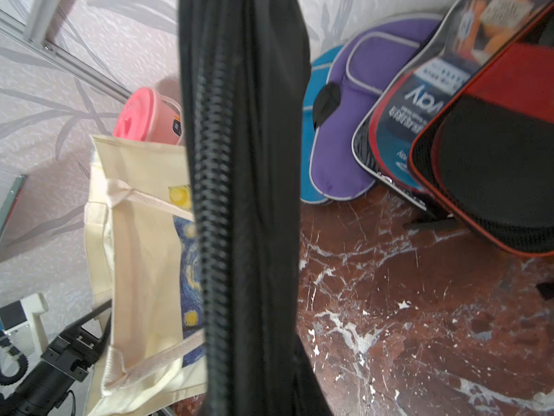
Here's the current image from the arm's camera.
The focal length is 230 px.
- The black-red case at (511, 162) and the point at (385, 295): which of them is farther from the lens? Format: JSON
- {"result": "point at (385, 295)"}
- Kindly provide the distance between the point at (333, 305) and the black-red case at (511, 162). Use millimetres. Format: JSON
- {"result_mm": 263}
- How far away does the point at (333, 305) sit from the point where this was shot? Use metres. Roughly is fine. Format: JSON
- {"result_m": 0.37}
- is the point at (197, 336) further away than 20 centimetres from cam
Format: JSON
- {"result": true}
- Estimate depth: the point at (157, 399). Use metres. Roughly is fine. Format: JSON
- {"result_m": 0.25}
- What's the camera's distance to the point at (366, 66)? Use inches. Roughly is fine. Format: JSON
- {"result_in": 15}
